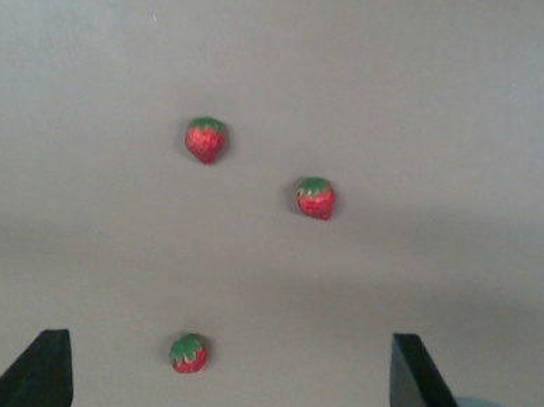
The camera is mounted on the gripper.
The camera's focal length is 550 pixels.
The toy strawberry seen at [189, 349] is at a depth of 45.7 centimeters.
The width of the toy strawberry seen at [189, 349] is 3.1 centimeters.
